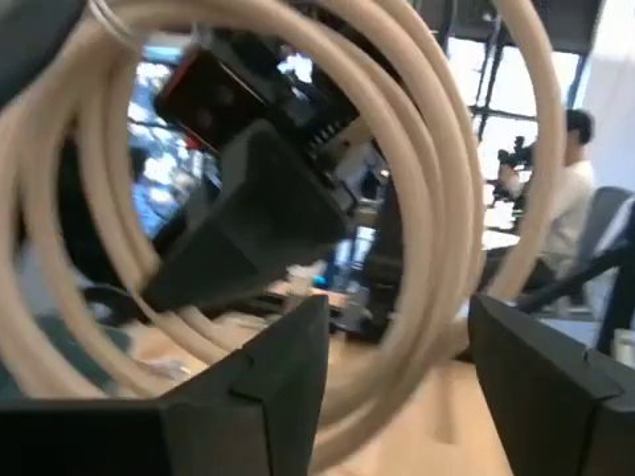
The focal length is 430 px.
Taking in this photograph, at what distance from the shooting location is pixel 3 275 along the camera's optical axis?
0.15 m

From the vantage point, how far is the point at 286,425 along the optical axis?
0.07m

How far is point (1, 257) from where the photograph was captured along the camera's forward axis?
149 millimetres

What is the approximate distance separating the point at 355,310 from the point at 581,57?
13.683 ft

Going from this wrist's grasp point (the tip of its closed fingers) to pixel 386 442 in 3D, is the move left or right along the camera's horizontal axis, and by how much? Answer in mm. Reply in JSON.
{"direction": "right", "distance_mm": 58}

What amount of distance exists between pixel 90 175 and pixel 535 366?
0.16 m

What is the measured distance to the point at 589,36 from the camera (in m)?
3.64

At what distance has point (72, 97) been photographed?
15.4 centimetres

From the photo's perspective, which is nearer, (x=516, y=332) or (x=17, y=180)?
(x=516, y=332)

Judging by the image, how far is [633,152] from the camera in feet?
11.49

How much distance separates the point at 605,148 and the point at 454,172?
4.42 meters

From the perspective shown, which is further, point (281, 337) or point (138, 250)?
point (138, 250)

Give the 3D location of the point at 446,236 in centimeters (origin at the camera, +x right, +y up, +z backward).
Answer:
(3.6, 0.1, -11.7)

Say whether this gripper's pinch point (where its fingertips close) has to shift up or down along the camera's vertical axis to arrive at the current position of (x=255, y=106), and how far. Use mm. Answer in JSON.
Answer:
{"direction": "up", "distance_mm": 78}

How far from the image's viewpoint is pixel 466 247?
11.6cm

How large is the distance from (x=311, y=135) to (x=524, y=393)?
5.30 inches

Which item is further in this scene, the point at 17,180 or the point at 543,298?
the point at 543,298

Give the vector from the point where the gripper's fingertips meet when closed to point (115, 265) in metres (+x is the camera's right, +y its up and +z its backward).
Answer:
(-0.091, 0.011, -0.048)

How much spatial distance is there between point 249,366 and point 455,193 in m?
0.07

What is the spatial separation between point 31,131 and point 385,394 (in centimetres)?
14.3

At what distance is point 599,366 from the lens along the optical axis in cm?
6.3

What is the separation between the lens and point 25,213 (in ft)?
0.52

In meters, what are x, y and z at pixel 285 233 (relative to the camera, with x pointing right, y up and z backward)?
(-0.013, 0.002, -0.178)

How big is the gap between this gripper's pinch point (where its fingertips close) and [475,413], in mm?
526

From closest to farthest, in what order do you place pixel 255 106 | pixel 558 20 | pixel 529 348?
pixel 529 348 → pixel 255 106 → pixel 558 20

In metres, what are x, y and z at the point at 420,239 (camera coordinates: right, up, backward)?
(0.029, -0.001, -0.117)

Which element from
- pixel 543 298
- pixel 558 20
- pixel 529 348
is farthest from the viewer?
pixel 558 20
